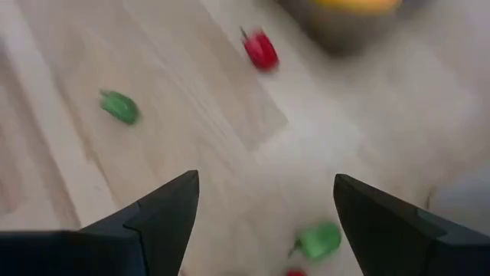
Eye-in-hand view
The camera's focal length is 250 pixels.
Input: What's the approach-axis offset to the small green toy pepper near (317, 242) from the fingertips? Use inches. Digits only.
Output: 2.2
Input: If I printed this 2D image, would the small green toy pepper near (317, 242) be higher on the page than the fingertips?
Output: no
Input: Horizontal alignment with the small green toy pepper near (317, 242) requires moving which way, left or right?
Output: right
